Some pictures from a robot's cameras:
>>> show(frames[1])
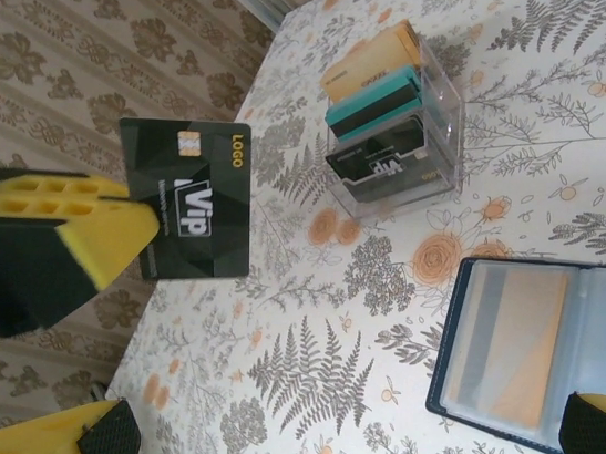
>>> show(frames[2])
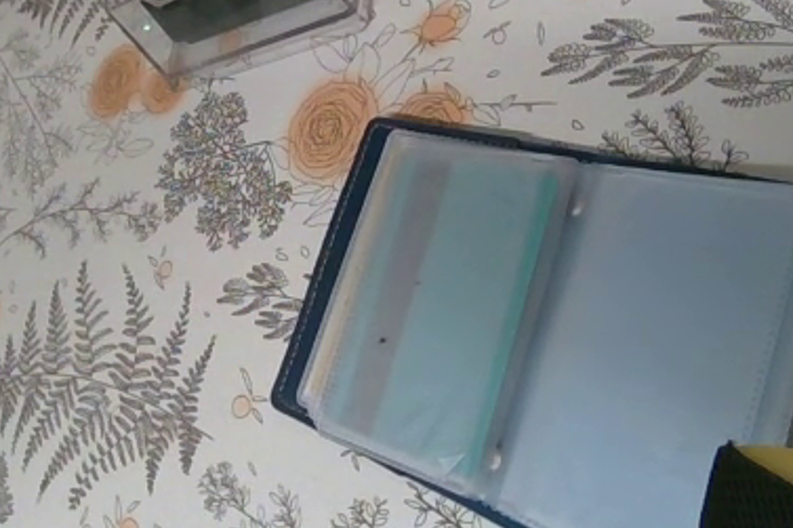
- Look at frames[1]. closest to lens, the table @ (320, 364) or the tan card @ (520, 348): tan card
